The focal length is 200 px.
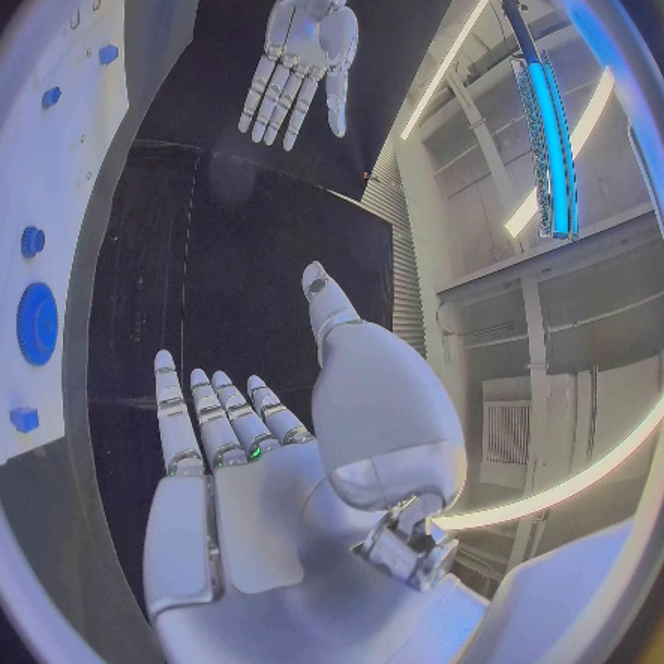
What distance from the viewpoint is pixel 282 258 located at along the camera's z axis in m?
0.65

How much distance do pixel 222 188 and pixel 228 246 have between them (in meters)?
0.17

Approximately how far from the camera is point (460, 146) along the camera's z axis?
1.82 m

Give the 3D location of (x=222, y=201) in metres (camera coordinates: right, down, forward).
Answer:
(-0.352, -0.339, 0.539)

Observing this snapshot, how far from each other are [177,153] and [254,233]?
0.37 m

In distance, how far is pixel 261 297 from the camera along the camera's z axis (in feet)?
2.00

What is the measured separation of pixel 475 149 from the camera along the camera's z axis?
5.610 ft

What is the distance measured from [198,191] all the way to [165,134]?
0.23 metres

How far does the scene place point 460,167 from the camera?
1.93 m

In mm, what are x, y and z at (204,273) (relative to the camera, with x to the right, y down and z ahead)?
(-377, -138, 514)

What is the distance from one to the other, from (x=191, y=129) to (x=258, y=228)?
39.3 centimetres

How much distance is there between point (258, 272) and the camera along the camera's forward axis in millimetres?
604

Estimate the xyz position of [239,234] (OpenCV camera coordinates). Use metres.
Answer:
(-0.295, -0.249, 0.570)

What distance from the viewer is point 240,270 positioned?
0.57 meters

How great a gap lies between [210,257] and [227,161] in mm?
299

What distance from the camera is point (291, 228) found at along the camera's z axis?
67.9 centimetres

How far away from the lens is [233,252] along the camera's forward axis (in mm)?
560

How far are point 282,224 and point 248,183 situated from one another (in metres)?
0.17
